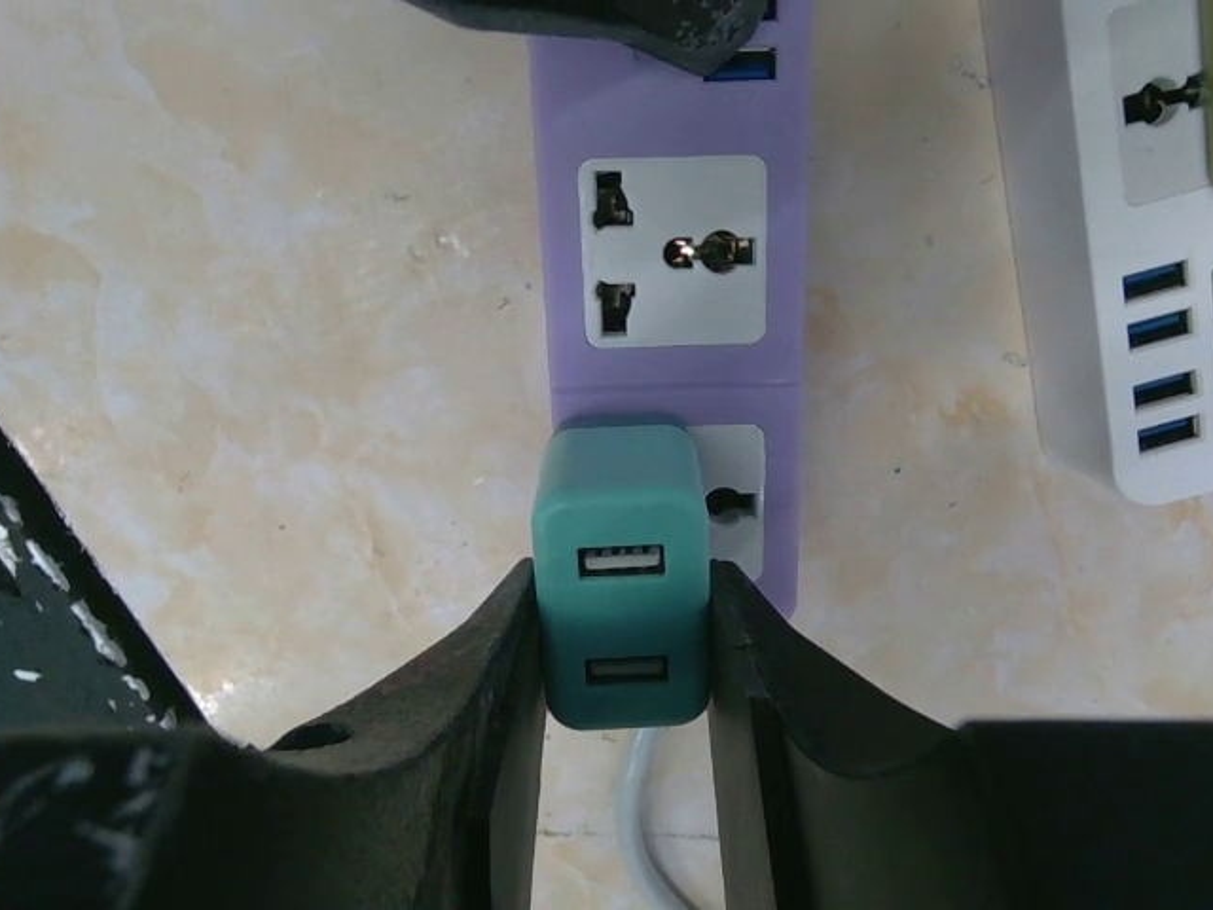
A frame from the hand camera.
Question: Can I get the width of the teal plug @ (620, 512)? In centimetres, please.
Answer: 2.6cm

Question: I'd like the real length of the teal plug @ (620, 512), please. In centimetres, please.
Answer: 4.8cm

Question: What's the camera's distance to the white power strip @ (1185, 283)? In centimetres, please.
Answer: 15.3cm

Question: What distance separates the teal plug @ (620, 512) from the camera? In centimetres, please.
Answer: 11.8cm

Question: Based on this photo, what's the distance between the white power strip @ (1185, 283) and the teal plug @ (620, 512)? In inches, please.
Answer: 4.6in

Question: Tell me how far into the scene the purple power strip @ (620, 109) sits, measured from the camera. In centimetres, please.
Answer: 14.0cm

